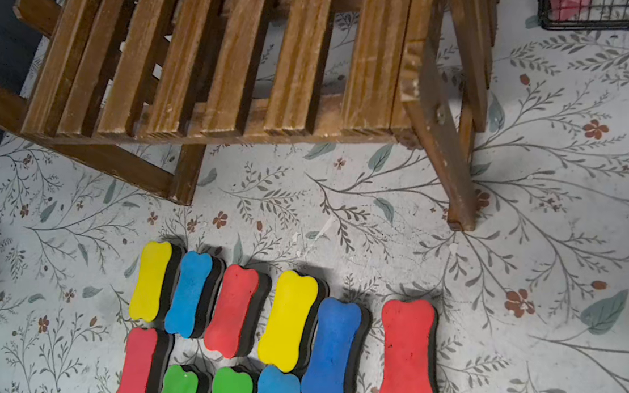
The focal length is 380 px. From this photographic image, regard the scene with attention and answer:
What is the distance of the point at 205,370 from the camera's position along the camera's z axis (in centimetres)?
35.3

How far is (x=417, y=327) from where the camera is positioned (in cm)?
25.1

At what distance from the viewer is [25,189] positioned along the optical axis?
23.20 inches

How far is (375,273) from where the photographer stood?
0.994 feet

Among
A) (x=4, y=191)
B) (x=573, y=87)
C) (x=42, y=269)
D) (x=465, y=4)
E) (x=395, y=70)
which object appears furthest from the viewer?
(x=4, y=191)

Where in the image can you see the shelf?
(252, 26)

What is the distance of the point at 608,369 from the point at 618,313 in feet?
0.11

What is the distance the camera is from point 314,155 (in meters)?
0.37

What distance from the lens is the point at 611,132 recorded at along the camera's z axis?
251 mm

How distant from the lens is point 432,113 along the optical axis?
0.504ft

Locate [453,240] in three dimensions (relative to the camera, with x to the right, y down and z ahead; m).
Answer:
(0.107, 0.031, 0.281)

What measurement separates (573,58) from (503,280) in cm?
17.0

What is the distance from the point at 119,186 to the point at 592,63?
498mm

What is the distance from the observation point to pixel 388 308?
0.27 meters

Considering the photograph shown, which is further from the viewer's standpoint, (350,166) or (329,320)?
(350,166)

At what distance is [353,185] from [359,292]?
0.09 meters

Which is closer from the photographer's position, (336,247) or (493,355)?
(493,355)

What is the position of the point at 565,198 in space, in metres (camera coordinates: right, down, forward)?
(0.179, 0.001, 0.251)
